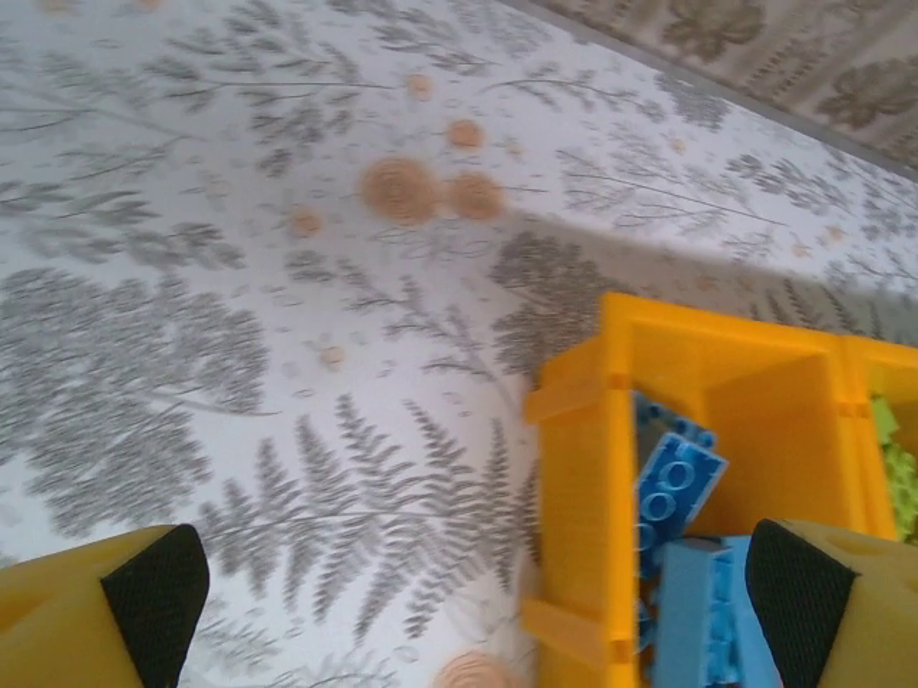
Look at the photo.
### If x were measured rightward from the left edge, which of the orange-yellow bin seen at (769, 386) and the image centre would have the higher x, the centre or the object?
the object

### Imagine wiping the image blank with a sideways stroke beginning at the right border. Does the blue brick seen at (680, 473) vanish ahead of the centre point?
yes

